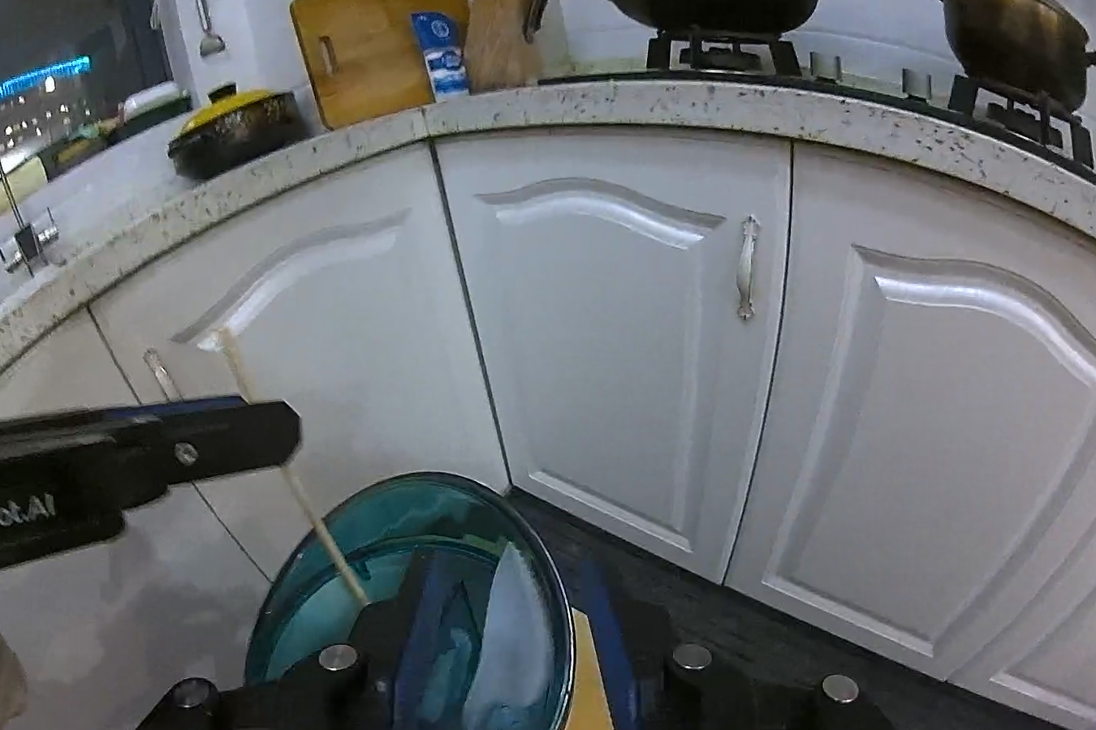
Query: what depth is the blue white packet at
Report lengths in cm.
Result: 70.4 cm.
